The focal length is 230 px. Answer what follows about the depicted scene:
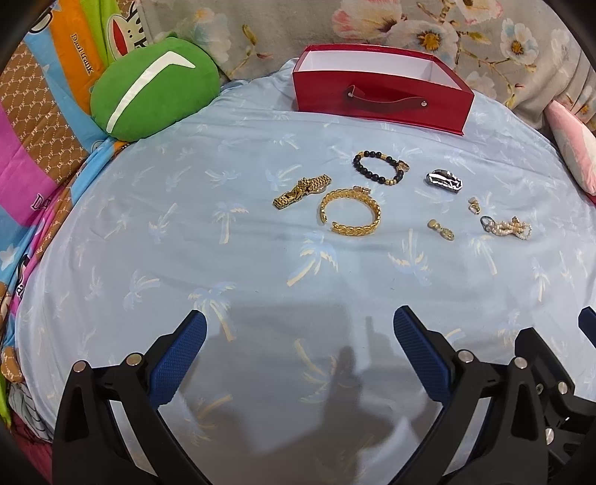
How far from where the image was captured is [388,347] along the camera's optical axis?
0.467ft

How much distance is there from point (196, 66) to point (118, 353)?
0.64 metres

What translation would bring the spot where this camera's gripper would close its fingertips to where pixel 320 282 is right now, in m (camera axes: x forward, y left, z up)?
(0.049, -0.019, 0.003)

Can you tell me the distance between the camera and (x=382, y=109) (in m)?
0.31

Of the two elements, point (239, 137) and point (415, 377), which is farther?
point (239, 137)

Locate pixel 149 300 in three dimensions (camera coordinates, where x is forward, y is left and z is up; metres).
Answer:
(0.178, 0.138, -0.055)

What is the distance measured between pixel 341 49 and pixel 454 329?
0.62 metres

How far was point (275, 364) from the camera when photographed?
5.66 inches

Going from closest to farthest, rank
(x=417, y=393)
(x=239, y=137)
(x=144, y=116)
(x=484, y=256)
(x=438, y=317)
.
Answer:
(x=417, y=393), (x=438, y=317), (x=484, y=256), (x=239, y=137), (x=144, y=116)

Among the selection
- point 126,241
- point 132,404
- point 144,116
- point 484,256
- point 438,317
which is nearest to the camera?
point 132,404

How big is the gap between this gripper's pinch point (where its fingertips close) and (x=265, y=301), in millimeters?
51

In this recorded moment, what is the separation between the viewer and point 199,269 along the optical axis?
0.643ft

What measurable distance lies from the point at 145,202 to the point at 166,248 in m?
0.11

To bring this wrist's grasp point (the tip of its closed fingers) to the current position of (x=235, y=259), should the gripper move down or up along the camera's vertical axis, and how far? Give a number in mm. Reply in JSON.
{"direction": "up", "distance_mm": 20}

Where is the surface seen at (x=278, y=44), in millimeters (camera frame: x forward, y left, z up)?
(443, 50, 526)

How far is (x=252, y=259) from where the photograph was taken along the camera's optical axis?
0.20 m

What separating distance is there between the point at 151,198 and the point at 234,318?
0.23m

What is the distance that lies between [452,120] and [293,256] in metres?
0.39

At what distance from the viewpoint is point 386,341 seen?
5.71 inches

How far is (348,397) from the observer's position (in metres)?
0.12

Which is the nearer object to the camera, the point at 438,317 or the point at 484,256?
the point at 438,317

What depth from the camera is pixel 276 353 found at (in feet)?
0.49

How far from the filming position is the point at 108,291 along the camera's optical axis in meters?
0.18

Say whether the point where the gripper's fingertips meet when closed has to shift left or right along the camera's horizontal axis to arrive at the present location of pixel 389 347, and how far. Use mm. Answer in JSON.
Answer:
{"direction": "right", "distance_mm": 66}

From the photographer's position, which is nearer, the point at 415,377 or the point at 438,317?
the point at 415,377

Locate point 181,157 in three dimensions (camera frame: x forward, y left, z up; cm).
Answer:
(33.1, 19.5, 14.2)

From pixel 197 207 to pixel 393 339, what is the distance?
0.781 ft
